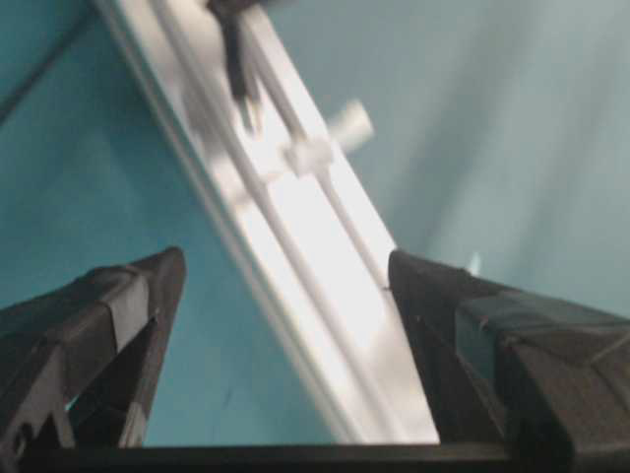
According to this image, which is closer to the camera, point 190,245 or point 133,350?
point 133,350

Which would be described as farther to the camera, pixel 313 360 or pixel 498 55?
pixel 498 55

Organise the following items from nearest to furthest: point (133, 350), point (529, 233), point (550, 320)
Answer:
point (550, 320) → point (133, 350) → point (529, 233)

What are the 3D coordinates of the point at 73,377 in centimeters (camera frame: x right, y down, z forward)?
(-3.4, 2.2, 9.3)

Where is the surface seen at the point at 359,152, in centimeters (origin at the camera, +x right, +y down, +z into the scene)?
(2.8, -4.0, 31.1)

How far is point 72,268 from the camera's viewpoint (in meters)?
0.25

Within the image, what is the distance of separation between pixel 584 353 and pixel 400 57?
27.2 centimetres

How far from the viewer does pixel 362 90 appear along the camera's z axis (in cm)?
32.0

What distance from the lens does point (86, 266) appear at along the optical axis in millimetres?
253

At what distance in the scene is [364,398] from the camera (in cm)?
25.5

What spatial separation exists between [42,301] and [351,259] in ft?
0.56

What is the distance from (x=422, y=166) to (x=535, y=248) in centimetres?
7.8

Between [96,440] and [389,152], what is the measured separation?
0.747 ft

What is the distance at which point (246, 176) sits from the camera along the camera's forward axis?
25.7 cm

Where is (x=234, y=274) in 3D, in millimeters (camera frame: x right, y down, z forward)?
(-30, 18, 274)

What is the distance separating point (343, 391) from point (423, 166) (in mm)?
129

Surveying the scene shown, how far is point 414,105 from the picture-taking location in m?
0.33

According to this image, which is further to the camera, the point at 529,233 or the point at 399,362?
the point at 529,233

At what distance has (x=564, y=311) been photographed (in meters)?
0.10

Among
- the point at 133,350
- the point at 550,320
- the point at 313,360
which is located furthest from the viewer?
the point at 313,360

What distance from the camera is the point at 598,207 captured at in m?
0.36

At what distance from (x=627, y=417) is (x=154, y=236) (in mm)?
219

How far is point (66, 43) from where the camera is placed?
0.884 feet
